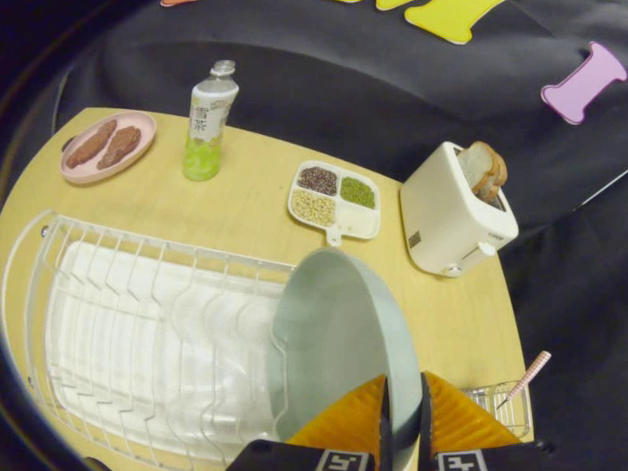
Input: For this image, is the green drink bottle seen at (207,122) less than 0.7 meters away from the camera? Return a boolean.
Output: true
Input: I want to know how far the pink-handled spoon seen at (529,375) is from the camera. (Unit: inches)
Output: 8.5 inches
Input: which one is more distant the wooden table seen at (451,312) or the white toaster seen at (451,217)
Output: the wooden table
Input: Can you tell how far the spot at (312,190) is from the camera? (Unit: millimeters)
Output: 520 millimeters
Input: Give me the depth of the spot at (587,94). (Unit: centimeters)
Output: 34.0 centimeters
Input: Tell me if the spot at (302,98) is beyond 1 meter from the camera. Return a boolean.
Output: false
